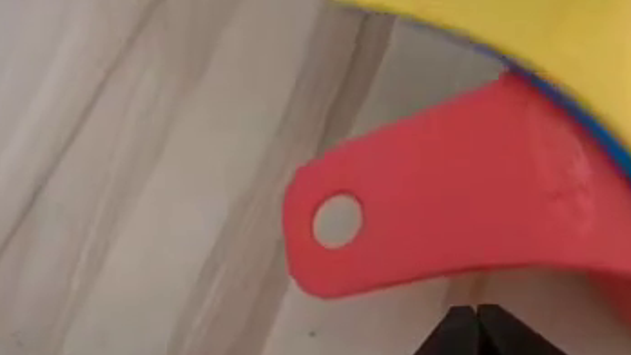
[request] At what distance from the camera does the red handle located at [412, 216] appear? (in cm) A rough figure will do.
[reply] 10 centimetres or so.
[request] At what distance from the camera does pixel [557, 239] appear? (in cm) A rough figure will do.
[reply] 9 centimetres or so.
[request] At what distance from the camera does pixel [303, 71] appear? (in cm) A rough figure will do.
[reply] 17 centimetres or so.
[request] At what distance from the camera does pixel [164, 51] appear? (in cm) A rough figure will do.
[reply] 18 centimetres or so.
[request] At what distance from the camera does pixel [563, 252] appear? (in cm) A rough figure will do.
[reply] 9 centimetres or so.
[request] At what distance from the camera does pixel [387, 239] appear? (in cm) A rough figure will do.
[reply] 10 centimetres or so.
